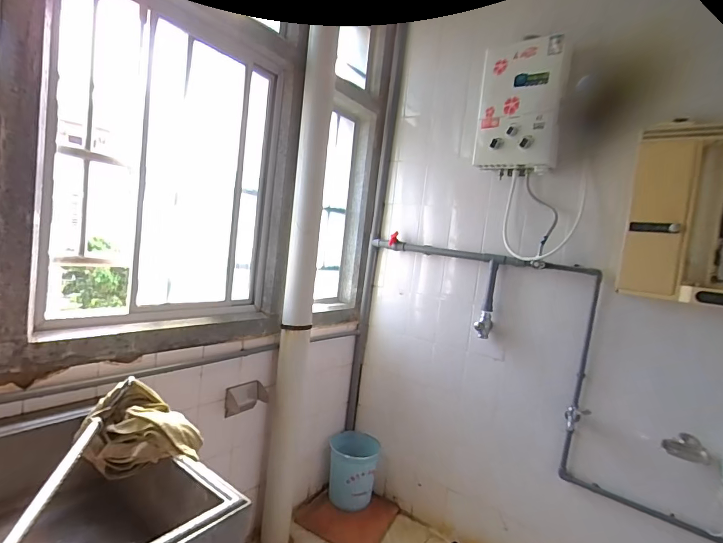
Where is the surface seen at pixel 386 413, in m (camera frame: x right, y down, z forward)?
(0.123, 0.689, 1.907)

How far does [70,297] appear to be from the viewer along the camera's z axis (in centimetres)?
100.1

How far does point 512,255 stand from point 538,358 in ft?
1.31

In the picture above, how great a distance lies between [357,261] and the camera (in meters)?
1.91

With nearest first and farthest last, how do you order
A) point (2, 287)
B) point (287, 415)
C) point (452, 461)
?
point (2, 287) < point (287, 415) < point (452, 461)

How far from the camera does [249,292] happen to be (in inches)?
58.07

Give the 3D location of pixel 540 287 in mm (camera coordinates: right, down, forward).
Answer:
(645, 59, 1413)

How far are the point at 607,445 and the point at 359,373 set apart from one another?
1064 mm

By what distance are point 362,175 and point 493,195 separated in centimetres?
63.3

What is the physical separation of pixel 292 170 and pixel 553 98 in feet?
3.21

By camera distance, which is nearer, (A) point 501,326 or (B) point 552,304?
(B) point 552,304

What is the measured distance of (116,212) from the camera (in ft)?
3.66

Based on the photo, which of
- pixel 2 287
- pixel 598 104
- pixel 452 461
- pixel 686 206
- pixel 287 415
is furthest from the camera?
pixel 452 461

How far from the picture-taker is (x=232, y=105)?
1273 millimetres

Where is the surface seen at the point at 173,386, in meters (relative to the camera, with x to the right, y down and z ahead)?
(-0.580, 0.355, 1.206)

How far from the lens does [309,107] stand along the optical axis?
1.39m

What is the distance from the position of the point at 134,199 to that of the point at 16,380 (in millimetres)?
538

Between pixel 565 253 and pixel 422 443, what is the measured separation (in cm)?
104.8

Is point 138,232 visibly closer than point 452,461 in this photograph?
Yes

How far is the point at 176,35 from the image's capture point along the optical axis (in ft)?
3.69

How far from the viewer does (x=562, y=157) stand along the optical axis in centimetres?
147.1

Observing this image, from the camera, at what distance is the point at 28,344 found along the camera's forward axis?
0.91 metres

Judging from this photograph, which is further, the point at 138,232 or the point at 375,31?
the point at 375,31
